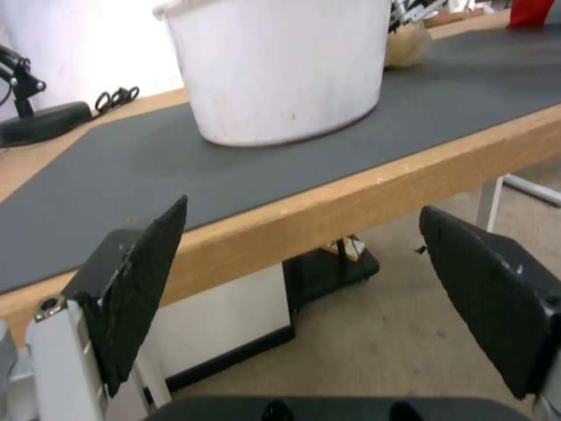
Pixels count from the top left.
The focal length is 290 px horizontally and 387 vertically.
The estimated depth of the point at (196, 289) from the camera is 157 mm.
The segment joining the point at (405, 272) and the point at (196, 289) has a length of 1266 mm.
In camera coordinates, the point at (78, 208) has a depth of 203 mm.
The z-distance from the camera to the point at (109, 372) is 74 mm.
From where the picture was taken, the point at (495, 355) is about 85 mm away.
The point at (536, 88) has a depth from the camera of 248 mm.
